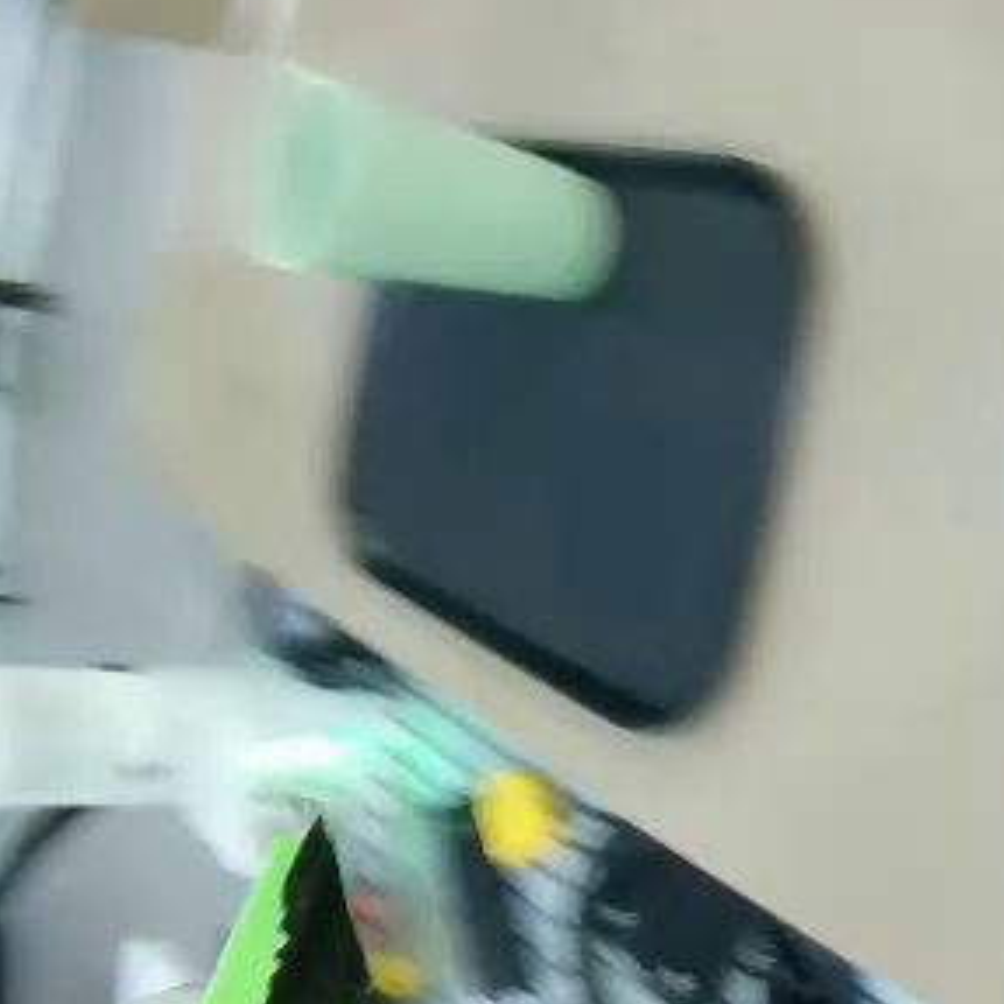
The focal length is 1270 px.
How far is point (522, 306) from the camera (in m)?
0.668
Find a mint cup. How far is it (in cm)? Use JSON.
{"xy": [379, 194], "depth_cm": 51.3}
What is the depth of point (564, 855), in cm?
84.6
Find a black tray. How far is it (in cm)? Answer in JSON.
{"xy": [561, 474], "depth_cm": 63.9}
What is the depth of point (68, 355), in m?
3.575
